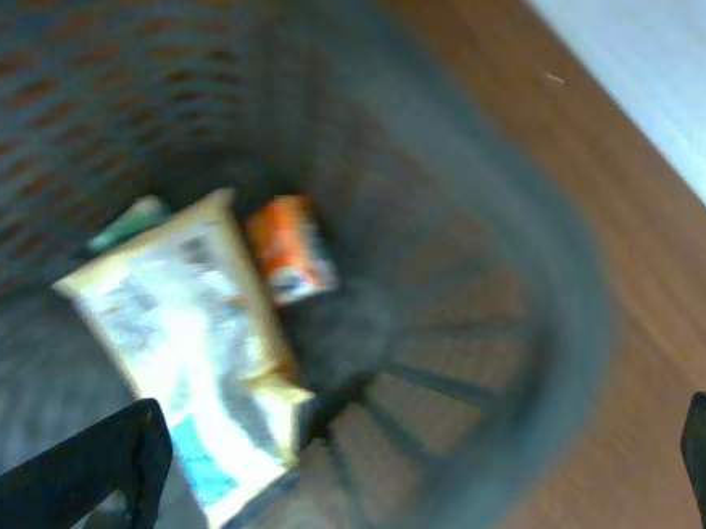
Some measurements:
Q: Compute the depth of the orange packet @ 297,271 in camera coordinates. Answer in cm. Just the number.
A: 36.2
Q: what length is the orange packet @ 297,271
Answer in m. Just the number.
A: 0.072
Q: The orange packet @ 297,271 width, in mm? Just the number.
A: 45
